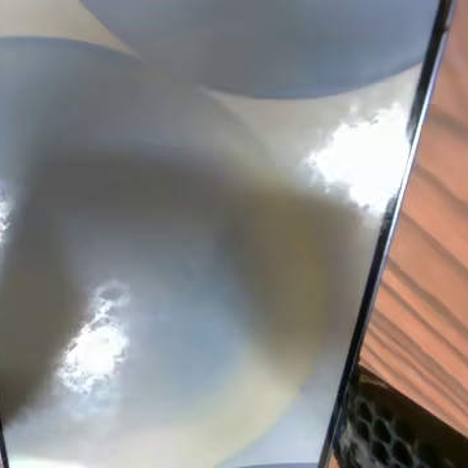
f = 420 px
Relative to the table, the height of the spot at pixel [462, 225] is 0.000 m.
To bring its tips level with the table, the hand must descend 0.056 m.
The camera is 0.126 m above the table.
